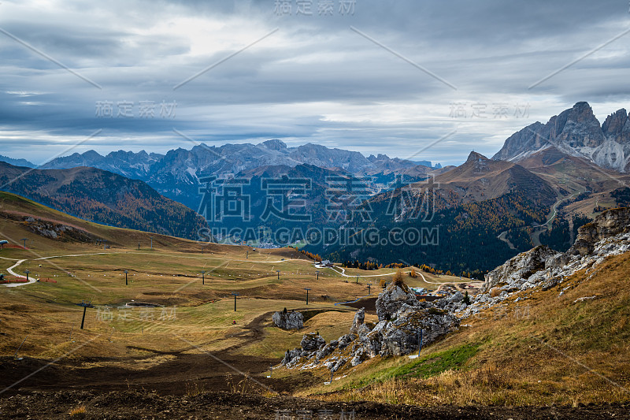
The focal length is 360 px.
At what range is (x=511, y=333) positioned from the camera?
1158 inches

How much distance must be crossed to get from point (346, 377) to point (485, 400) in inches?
771

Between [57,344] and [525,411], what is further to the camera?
[57,344]

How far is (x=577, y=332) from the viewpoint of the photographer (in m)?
25.4

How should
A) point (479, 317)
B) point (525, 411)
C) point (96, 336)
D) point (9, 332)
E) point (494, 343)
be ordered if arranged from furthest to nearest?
1. point (96, 336)
2. point (9, 332)
3. point (479, 317)
4. point (494, 343)
5. point (525, 411)

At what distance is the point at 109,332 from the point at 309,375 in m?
46.8

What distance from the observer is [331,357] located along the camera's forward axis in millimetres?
47625

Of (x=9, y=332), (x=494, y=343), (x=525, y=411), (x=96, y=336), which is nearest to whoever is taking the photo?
(x=525, y=411)

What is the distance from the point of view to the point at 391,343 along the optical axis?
121ft

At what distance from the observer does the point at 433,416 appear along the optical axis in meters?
17.0

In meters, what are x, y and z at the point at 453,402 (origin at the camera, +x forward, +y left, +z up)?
(19.28, -7.48, -10.34)

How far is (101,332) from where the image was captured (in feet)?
215

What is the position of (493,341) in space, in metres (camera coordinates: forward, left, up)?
(29.16, -14.51, -10.70)

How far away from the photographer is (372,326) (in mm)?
49438

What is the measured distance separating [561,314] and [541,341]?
4231mm

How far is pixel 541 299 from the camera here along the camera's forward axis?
36500 mm

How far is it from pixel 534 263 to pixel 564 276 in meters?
12.3

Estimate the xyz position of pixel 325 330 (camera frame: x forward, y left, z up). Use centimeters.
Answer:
(7325, -217, -2463)

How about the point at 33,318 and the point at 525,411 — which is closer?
the point at 525,411

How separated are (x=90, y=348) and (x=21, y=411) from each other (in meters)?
37.6

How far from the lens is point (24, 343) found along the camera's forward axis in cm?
4547

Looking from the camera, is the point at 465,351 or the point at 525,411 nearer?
the point at 525,411

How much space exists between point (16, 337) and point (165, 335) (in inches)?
1115
